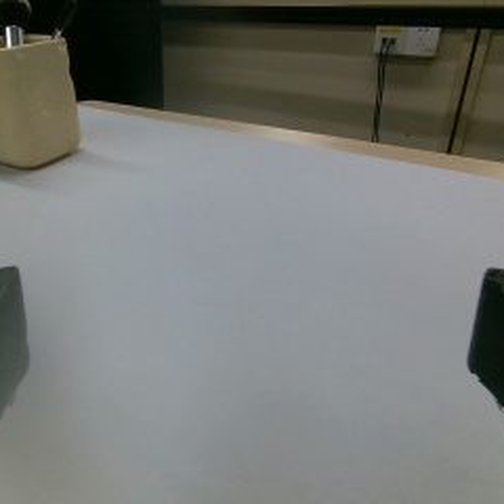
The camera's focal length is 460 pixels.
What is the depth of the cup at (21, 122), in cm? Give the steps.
True size ~ 9.9 cm
Endpoints: (8, 50), (29, 166)
Size in the image = sqrt((29 - 8)**2 + (166 - 50)**2) = 118 px
Distance = focal length * true size / size in the image = 460 * 9.9 / 118 = 38.6 cm
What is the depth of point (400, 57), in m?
1.340
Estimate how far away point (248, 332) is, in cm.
22.9
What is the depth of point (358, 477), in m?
0.163
